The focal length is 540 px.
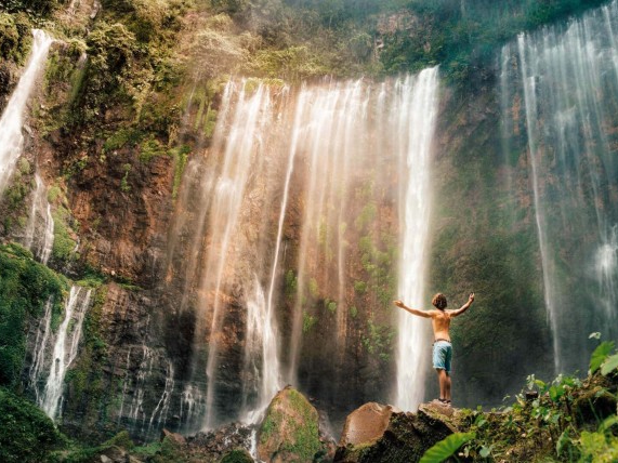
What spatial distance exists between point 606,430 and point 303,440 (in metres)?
7.90

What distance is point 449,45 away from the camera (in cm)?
1609

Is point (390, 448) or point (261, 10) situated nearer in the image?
point (390, 448)

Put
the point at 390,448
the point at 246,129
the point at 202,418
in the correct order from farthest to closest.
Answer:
1. the point at 246,129
2. the point at 202,418
3. the point at 390,448

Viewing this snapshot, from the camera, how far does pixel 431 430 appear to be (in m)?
5.16

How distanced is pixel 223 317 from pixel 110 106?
6.37m

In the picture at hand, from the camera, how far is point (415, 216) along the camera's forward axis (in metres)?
14.0

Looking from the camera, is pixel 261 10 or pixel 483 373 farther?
pixel 261 10

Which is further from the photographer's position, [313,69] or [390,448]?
[313,69]

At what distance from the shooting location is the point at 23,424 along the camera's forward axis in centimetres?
766

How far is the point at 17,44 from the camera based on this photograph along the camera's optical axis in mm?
13584

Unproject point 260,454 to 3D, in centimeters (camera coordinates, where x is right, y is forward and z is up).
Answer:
(-90, 1010, -417)

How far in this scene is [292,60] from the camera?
16.3 m

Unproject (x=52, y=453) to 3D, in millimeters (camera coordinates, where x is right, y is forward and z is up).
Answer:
(-3318, 7231, -2889)

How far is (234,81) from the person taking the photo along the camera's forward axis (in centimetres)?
1501

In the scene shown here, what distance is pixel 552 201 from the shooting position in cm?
1274

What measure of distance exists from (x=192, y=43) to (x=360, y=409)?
39.6ft

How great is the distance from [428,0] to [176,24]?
8.12 meters

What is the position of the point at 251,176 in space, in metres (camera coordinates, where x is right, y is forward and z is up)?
(-1.47, 13.97, 1.41)

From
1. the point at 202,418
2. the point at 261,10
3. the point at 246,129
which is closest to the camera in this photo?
the point at 202,418

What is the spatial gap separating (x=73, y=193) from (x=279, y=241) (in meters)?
5.06

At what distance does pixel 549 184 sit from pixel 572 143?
116 centimetres

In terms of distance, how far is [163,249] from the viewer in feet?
42.5
